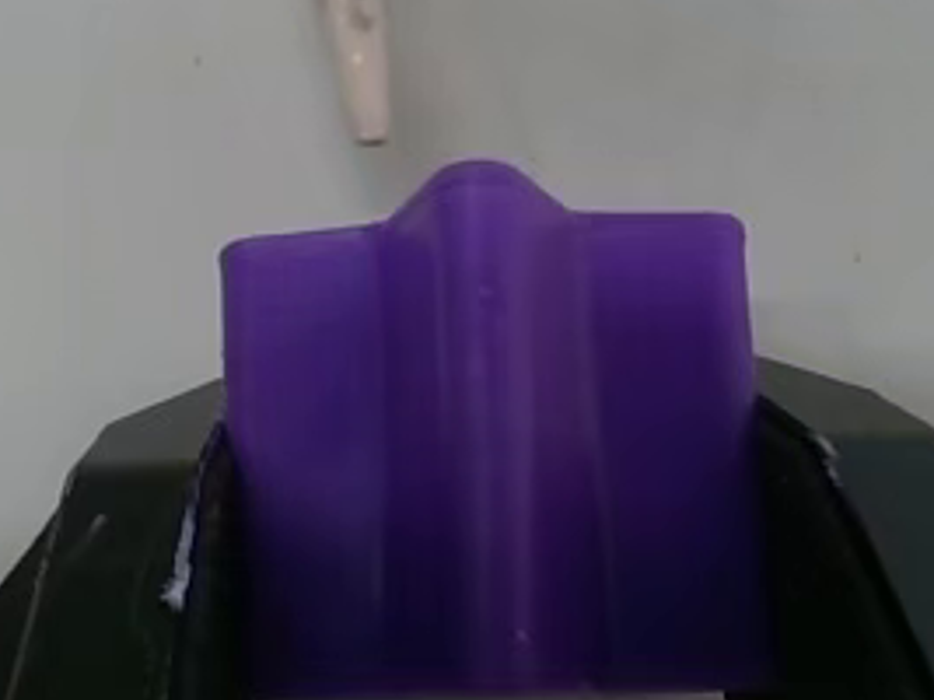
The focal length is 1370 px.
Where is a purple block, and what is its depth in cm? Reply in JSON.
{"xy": [491, 386], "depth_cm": 7.5}
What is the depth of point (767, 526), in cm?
7.8
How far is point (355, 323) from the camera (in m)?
0.082
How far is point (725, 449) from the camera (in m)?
0.079
